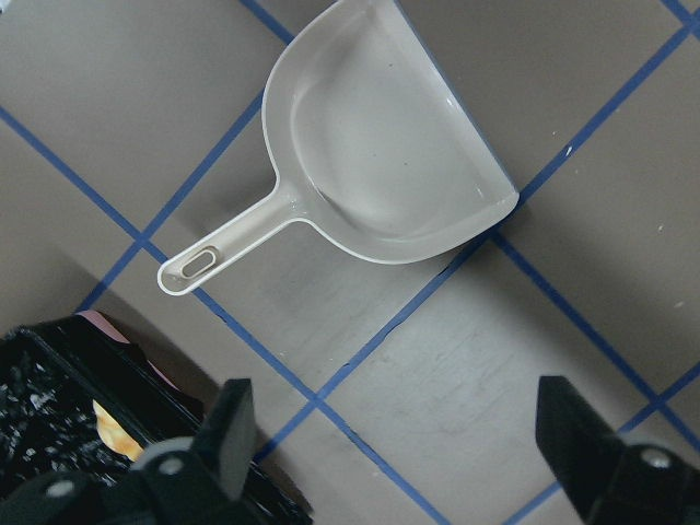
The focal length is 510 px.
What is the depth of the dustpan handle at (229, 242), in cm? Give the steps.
Physical size ~ 12.9 cm
Endpoints: (161, 288), (296, 198)
Size in the image = sqrt((296 - 161)**2 + (288 - 198)**2) = 162 px
Distance from the camera = focal length * physical size / size in the image = 510 * 12.9 / 162 = 40.6 cm
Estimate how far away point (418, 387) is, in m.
0.508
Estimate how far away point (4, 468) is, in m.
0.519
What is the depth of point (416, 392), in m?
0.509
